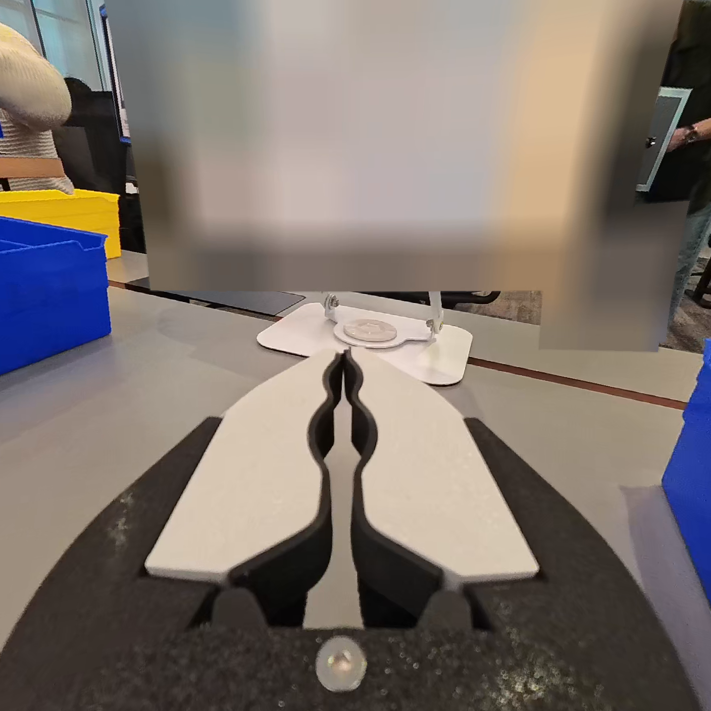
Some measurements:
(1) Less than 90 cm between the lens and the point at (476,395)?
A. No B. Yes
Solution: B
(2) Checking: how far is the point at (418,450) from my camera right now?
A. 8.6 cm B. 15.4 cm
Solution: A
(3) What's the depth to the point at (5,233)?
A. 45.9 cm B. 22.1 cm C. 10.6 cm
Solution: A
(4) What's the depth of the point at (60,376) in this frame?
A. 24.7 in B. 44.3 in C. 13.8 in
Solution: C
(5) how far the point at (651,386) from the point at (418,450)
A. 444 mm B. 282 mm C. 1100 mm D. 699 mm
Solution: A
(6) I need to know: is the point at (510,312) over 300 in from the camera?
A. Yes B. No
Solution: B
